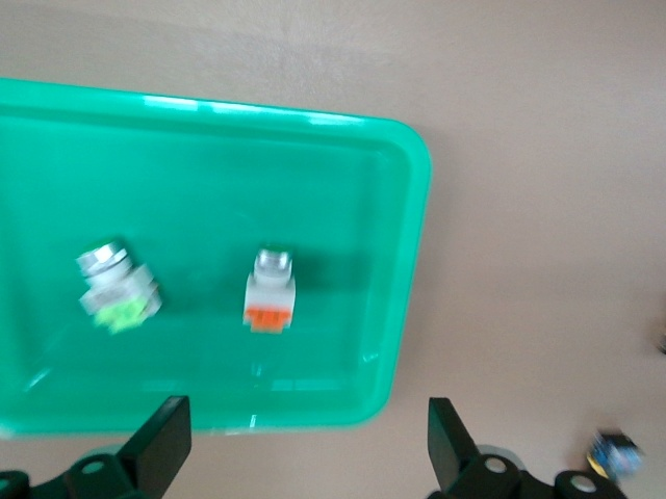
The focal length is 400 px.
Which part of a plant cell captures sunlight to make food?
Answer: The chloroplast
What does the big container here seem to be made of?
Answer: It seems to be made of shiny plastic.
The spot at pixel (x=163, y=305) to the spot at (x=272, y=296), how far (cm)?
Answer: ~9.3 cm
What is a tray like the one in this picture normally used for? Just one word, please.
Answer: Holding
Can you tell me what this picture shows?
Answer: It shows a green tray holding two small white parts with silvery ends, one with a bright green section and one with an orange section, with black gripper fingers at the bottom edge and a small blue, black and yellow object on the surface at the lower right.
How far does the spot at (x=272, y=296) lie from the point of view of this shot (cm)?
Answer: ~29.7 cm
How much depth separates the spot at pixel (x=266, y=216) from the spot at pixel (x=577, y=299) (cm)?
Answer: ~7.2 cm
